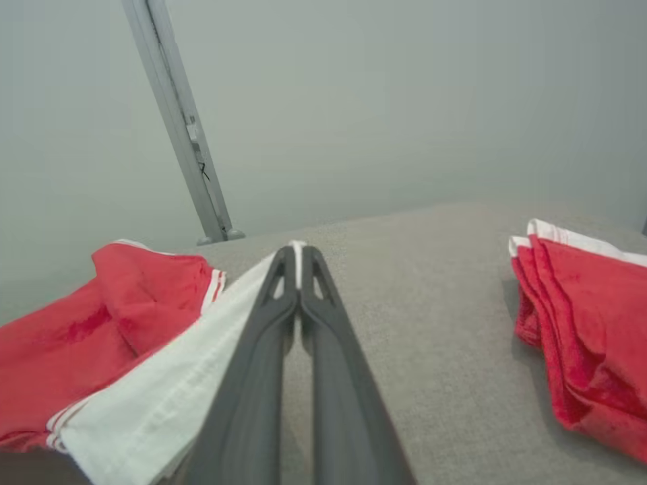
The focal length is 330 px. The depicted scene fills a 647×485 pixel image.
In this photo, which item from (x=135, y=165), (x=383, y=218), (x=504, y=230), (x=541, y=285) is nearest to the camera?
(x=541, y=285)

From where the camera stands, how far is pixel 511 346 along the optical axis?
23.1 cm

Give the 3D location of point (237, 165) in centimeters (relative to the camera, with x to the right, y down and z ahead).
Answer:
(-18.5, -16.6, 69.8)

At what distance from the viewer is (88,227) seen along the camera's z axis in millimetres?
716

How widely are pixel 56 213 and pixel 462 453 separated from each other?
0.866m

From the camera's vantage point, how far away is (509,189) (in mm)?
739

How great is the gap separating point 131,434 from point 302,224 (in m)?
0.656

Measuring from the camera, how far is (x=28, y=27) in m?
0.540

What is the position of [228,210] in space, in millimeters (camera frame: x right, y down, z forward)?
(-219, -74, 746)

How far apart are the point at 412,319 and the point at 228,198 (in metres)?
0.573

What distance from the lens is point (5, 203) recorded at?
0.674m

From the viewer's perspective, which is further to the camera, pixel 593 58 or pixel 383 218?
pixel 593 58

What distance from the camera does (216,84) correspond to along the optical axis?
2.051ft

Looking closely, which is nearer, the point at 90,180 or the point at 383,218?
the point at 383,218

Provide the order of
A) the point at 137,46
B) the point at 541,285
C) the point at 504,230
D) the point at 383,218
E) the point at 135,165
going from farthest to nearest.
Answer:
the point at 135,165 > the point at 137,46 > the point at 383,218 > the point at 504,230 > the point at 541,285

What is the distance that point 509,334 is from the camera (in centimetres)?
24.0

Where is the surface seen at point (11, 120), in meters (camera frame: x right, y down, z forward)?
(-0.622, -0.245, 0.601)

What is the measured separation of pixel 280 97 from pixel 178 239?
0.391 meters

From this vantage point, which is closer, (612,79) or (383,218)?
(383,218)

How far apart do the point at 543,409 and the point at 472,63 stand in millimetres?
631

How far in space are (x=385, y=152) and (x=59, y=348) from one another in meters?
0.624

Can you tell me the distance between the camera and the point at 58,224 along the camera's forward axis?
706 millimetres

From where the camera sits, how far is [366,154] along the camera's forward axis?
27.55 inches
